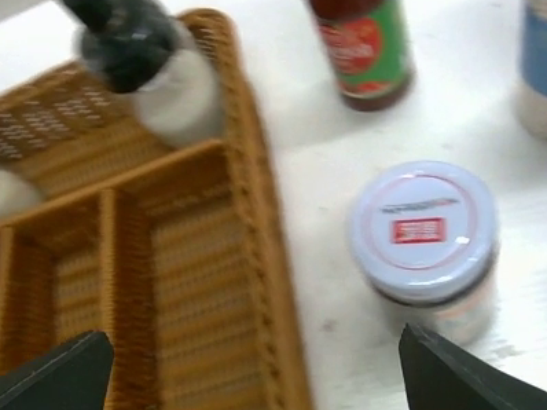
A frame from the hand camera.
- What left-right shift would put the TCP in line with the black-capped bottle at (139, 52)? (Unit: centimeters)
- Close to 7 cm left.
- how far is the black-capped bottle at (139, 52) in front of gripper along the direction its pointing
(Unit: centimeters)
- 21 cm along the approach axis.
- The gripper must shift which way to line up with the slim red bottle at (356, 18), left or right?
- Right!
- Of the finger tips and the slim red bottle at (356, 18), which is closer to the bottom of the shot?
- The finger tips are closer to the bottom edge than the slim red bottle at (356, 18).
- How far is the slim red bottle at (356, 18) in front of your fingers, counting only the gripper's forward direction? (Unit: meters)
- Looks like 0.22 m.
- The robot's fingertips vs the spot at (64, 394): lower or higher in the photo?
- In the photo, the robot's fingertips appear higher than the spot at (64, 394).
